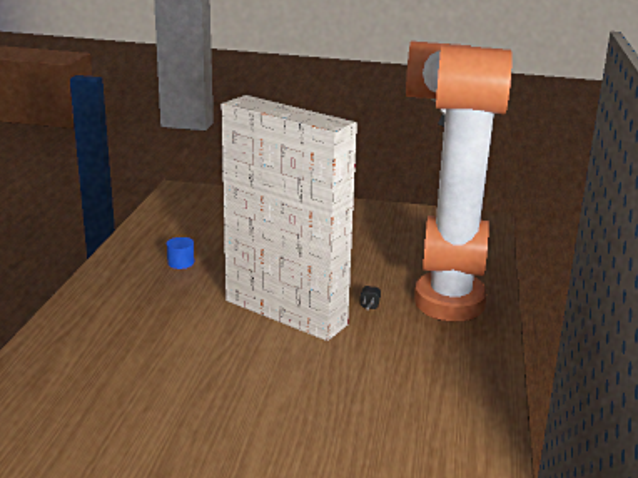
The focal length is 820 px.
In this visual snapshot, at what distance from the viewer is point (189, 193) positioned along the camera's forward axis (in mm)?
1759

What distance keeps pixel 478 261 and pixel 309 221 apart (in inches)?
11.08

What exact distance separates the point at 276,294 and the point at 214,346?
12.3 centimetres

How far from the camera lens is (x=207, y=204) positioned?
170.8 centimetres

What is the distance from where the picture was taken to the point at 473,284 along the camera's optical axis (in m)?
1.359

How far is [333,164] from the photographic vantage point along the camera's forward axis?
1.138m

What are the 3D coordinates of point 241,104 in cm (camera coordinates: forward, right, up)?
(121.6, -11.5, 19.9)

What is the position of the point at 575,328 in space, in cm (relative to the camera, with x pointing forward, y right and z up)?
(163.5, 51.8, -18.2)

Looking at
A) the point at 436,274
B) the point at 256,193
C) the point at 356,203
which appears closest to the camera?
the point at 256,193

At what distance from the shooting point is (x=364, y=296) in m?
1.344

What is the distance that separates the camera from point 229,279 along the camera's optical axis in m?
1.347

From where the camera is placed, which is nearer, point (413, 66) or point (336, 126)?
point (336, 126)

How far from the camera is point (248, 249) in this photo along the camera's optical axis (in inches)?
51.07

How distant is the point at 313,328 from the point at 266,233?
0.164 m

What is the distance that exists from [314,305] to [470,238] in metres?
0.263

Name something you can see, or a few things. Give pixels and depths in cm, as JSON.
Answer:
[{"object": "box", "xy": [288, 213], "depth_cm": 122.0}, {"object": "cylinder", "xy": [181, 253], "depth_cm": 145.1}]

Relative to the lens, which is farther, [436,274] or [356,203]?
[356,203]

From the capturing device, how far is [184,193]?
175.9cm
